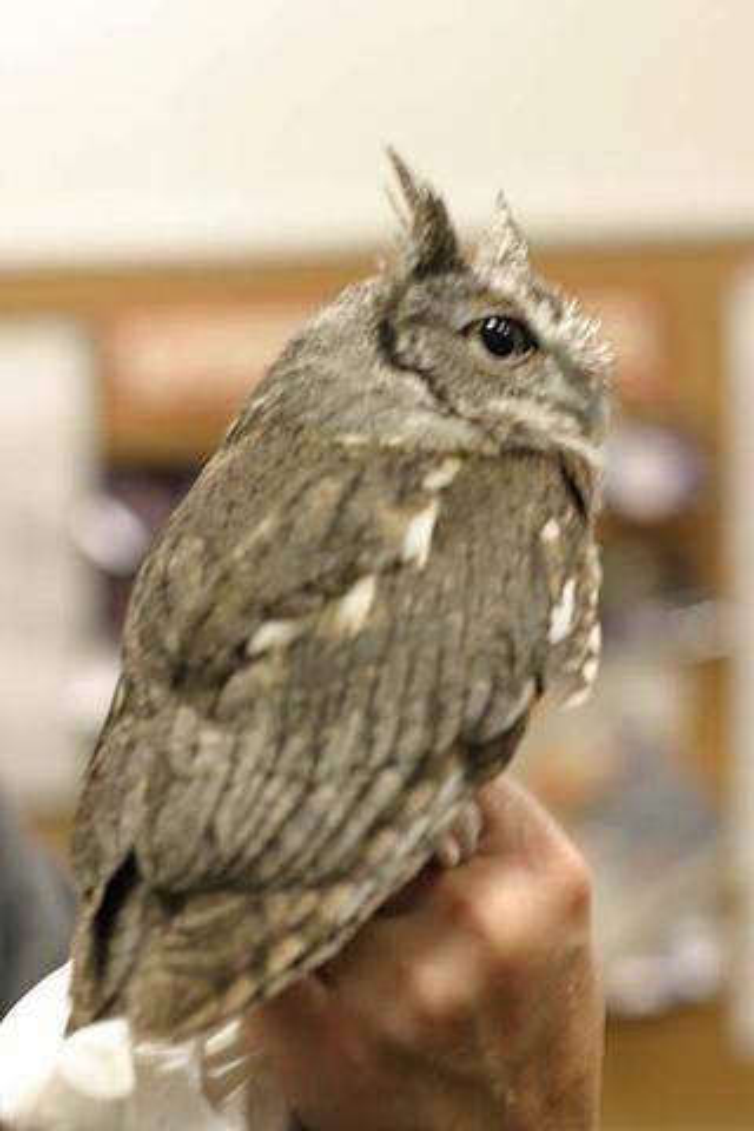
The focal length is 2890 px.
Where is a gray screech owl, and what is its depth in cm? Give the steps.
Position in the image: (340, 632)
Opposite edges: (142, 1035), (524, 243)
Apparent size = √((524 - 142)² + (1035 - 243)²) = 879 px
True size ≈ 18.5 cm
Distance = focal length × true size / apparent size = 2890 × 18.5 / 879 = 60.8 cm
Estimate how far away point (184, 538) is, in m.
0.628
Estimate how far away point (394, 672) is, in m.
0.596
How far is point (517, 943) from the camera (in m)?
0.660
